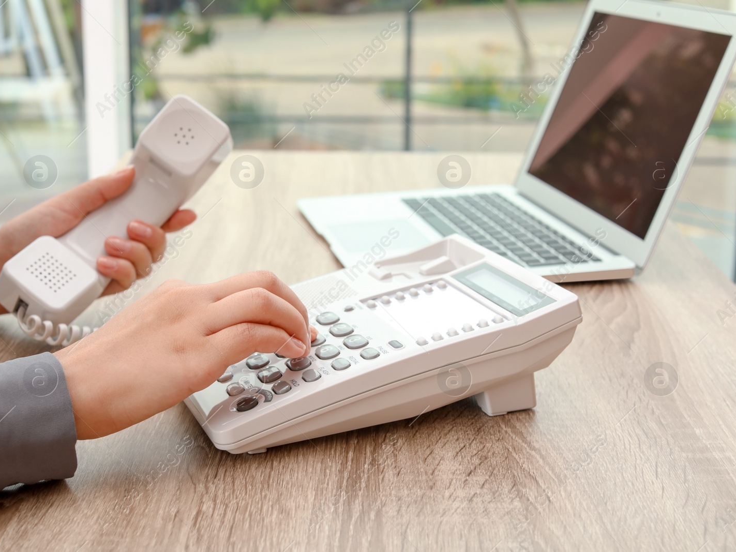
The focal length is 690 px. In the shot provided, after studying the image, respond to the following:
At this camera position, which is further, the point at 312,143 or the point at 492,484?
the point at 312,143

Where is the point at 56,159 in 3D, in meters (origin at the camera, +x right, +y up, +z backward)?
(-1.10, 0.41, -2.40)

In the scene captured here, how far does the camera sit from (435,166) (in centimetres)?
127

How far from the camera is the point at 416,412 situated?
0.52 meters

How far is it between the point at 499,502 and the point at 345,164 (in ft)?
2.98

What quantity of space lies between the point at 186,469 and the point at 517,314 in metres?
0.27

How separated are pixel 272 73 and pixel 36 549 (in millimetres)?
2062

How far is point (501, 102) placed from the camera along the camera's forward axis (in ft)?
7.55

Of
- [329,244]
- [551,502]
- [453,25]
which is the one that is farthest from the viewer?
[453,25]

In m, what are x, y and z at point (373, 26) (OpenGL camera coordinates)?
(0.02, 0.79, -2.17)

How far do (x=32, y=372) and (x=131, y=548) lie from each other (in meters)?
0.15

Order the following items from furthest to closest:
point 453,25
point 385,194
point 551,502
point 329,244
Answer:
point 453,25 → point 385,194 → point 329,244 → point 551,502

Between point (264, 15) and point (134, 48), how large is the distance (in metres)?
0.41

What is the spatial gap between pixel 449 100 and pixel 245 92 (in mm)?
681

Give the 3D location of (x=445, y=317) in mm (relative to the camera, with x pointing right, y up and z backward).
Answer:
(61, -33, -545)

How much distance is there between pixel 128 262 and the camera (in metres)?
0.74

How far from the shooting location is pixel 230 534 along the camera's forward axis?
417 millimetres

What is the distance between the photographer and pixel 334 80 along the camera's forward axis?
89.7 inches

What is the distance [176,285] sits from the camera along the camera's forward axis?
534 millimetres

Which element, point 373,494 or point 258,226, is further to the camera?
point 258,226

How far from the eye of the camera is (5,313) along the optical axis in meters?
0.72

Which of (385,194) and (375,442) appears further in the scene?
(385,194)

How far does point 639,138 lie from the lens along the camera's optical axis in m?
0.86
